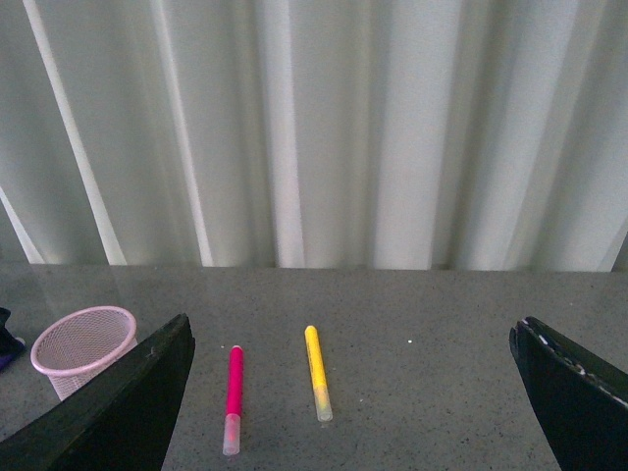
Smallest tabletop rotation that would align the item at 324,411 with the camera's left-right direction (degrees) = 83
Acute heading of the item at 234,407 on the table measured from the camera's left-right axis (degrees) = 83
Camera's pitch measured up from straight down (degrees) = 62
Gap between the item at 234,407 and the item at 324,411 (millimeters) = 76
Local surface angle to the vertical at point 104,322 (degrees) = 24
